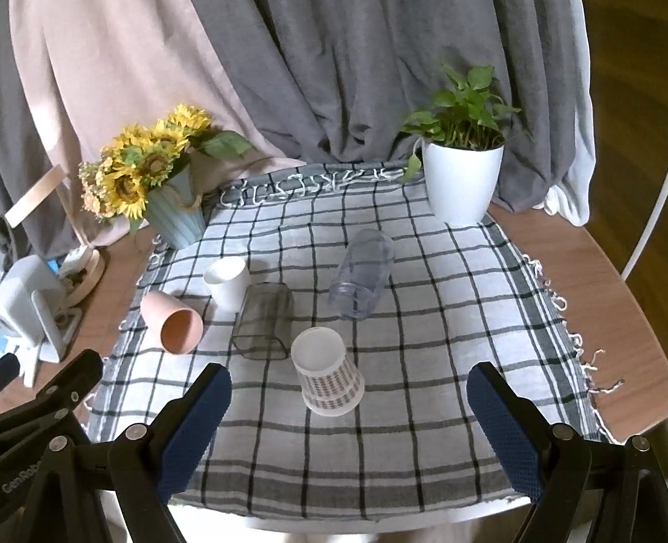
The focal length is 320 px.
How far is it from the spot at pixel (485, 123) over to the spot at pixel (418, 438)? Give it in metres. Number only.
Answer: 0.426
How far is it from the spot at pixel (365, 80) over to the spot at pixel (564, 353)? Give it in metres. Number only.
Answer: 0.524
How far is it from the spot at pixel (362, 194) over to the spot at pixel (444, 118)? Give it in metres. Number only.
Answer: 0.255
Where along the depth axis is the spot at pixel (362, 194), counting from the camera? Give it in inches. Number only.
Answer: 25.3
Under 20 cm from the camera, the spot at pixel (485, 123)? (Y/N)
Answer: N
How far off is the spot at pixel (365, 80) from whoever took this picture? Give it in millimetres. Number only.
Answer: 472
